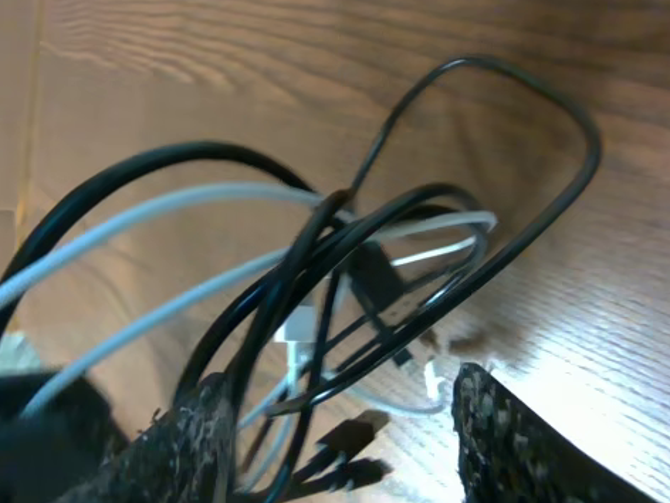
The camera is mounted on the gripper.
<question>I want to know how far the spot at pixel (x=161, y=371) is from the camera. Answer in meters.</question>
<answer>0.445 m.</answer>
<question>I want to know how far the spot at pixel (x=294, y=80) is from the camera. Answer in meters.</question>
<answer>0.309 m.</answer>
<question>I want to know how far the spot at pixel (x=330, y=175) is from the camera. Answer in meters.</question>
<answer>0.290 m.</answer>
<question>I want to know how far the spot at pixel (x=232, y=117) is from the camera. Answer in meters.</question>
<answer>0.355 m.</answer>
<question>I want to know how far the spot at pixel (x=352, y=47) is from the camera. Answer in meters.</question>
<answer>0.275 m.</answer>
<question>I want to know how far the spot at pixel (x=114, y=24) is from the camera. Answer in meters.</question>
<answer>0.492 m.</answer>
